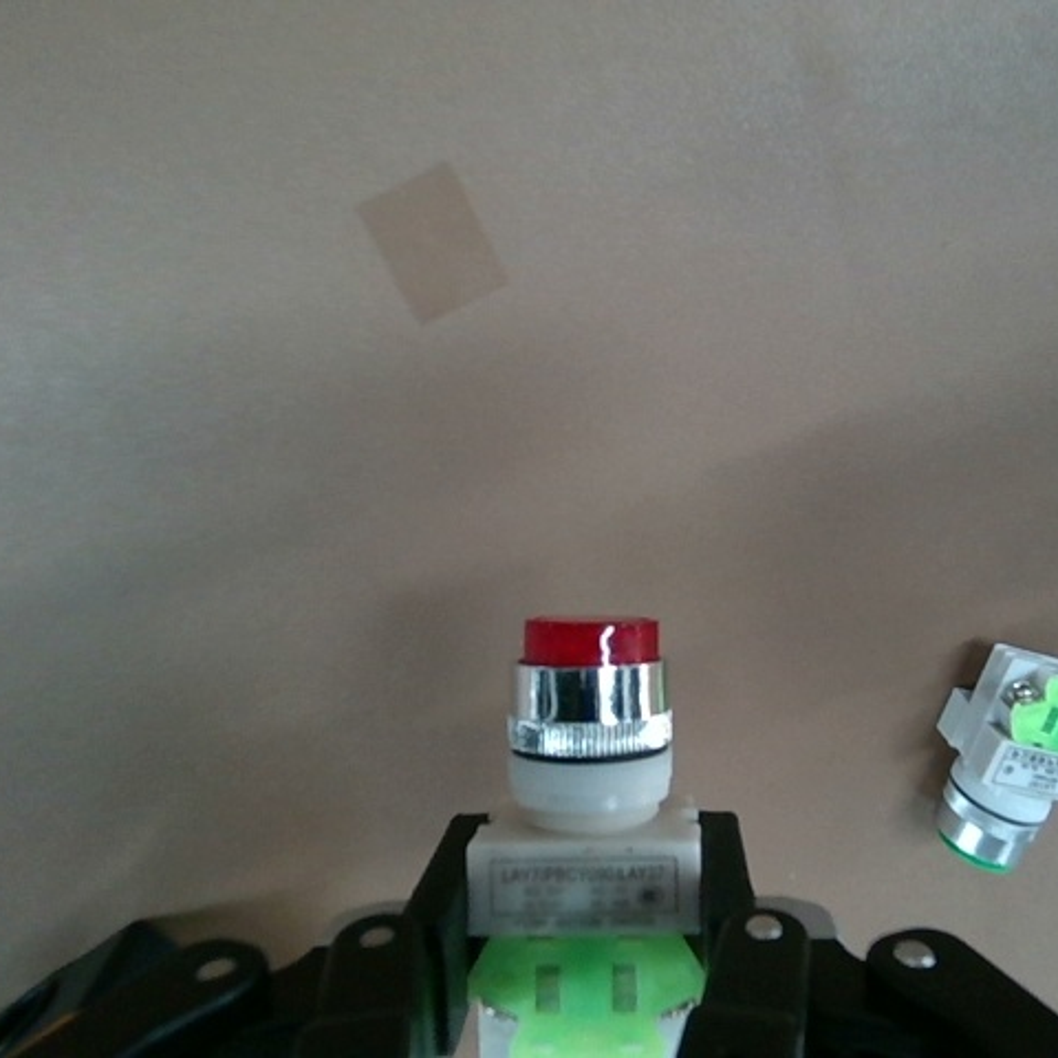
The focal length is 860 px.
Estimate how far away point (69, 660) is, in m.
0.219
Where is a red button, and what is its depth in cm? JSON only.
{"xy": [556, 640], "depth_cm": 15.0}
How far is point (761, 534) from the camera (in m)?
0.230
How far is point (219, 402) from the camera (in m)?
0.203
